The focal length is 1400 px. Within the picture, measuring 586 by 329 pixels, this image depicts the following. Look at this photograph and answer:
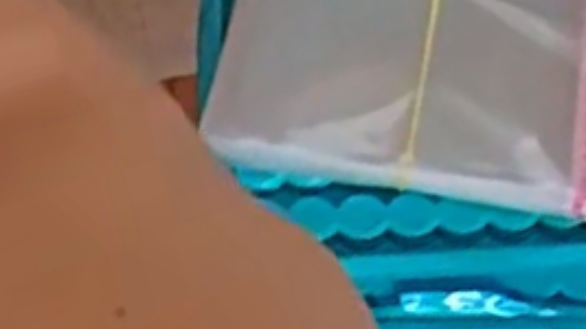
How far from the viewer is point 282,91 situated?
0.333m

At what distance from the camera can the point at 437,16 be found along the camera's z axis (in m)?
0.336

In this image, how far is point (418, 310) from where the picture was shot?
33.6 centimetres

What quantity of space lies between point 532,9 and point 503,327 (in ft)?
0.253

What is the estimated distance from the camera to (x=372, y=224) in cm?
32.0

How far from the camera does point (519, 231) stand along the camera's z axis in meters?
0.317

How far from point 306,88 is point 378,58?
1.9 centimetres

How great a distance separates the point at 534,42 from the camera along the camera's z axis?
0.327m

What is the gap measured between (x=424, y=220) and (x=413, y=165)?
0.042 feet

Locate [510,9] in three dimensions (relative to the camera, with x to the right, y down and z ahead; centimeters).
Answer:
(5.2, -3.7, 33.4)

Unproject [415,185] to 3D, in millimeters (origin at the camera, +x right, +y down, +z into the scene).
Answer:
(28, 5, 318)

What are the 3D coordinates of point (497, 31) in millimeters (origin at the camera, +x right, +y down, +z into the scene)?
(48, -31, 330)

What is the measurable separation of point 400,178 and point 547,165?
0.109ft

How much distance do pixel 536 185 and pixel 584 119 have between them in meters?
0.019

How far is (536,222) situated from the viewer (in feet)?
1.036

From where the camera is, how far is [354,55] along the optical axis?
334 millimetres

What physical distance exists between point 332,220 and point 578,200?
2.19 inches

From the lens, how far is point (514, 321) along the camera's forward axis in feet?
1.110
